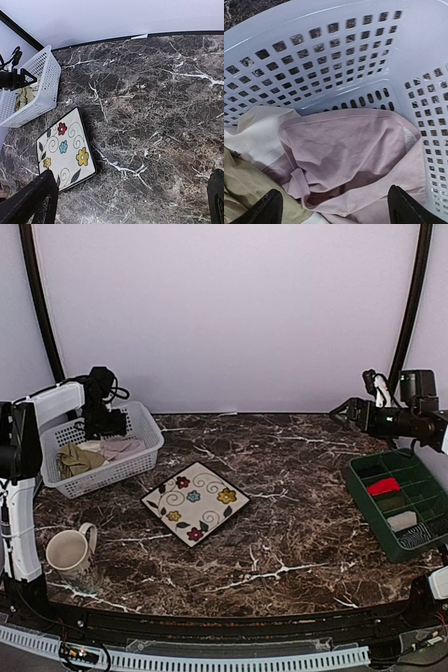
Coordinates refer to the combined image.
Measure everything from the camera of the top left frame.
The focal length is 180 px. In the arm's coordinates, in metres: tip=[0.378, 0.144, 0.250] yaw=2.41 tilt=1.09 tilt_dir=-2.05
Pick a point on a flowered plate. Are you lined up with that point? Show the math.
Flowered plate: pixel (64, 150)
Where the gripper would land if lowered vertically: (190, 195)
Gap right in the picture ≈ -0.317 m
Gap up in the picture ≈ 0.128 m
Picture right, in the arm's axes = (cos(yaw), sin(yaw)) = (cos(2.41), sin(2.41)) = (-0.744, 0.668)
Picture up, in the arm's axes = (-sin(yaw), cos(yaw)) = (-0.668, -0.744)
Move = gap right × picture right + gap up × picture up = -0.317 × (-0.744, 0.668) + 0.128 × (-0.668, -0.744) = (0.150, -0.307) m
New position = tip + move = (0.378, 0.144) + (0.150, -0.307) = (0.528, -0.163) m
Length of the move = √(0.150² + (-0.307)²) = 0.342 m
Lined up (within 0.02 m)? 0.342 ≥ 0.02, so no
